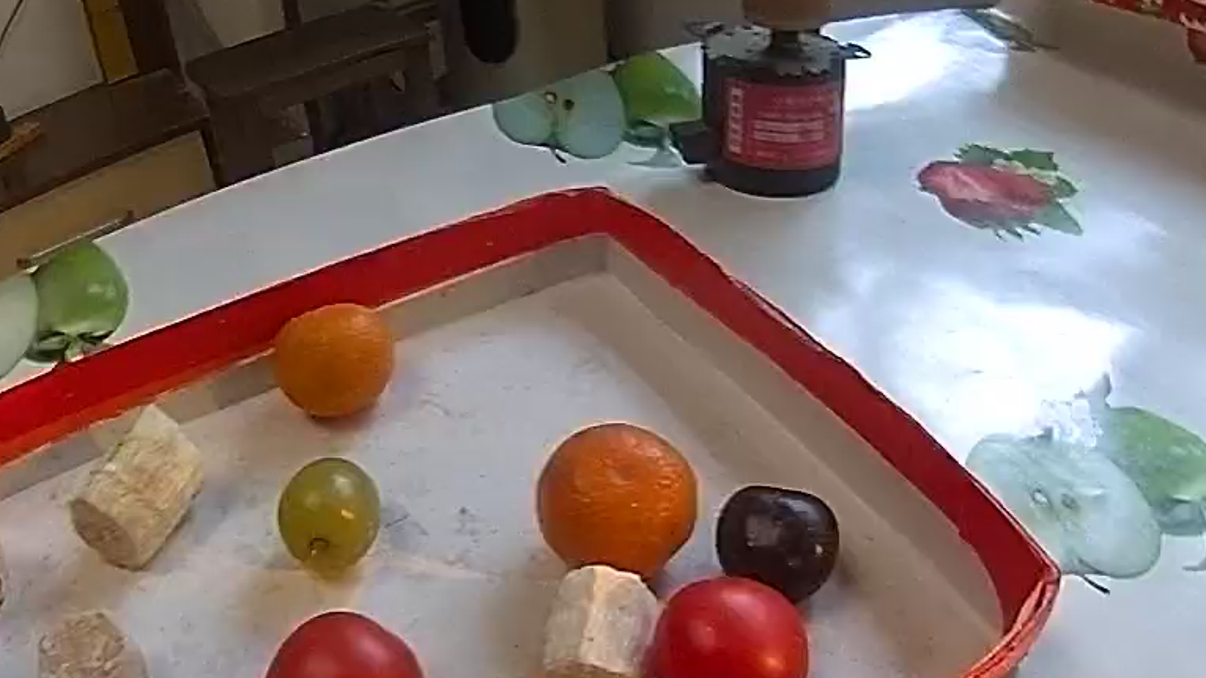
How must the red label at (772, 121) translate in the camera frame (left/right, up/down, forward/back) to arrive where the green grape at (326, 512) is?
left: 141 millimeters, down: 142 millimeters, back: 112 millimeters
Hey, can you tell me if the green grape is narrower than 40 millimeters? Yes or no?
yes
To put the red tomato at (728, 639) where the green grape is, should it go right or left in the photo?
left
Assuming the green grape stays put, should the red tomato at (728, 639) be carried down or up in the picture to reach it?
up
